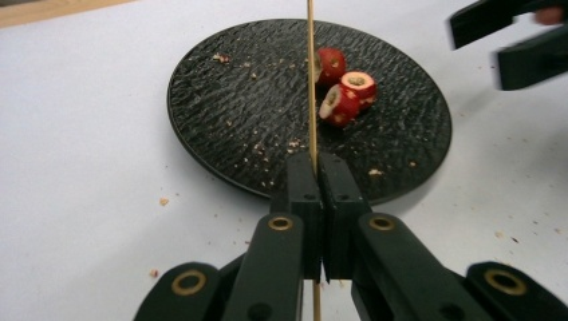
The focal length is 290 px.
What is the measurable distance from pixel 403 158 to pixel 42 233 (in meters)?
0.215

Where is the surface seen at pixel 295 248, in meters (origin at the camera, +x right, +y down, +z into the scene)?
(0.002, 0.018, 0.061)

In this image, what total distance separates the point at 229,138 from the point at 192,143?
2.5 cm

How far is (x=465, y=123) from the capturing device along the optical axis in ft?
0.800

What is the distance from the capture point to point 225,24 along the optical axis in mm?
309

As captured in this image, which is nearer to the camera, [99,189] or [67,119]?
[99,189]

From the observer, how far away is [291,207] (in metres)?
0.078

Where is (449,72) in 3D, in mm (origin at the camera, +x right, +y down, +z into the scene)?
(166, -89, 291)

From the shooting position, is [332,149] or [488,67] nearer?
[332,149]

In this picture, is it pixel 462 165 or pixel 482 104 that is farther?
pixel 482 104

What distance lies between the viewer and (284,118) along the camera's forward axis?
21.4 centimetres

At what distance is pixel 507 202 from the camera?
19.6 centimetres

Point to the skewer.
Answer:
(311, 80)

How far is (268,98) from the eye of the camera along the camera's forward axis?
0.742 feet

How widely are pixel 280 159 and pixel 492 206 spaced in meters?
0.145

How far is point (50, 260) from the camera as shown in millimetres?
147

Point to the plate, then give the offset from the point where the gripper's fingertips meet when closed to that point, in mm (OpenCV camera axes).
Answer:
[235,114], offset (-45, -41, 95)

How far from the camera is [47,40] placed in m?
0.262

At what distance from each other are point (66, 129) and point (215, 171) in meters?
0.124
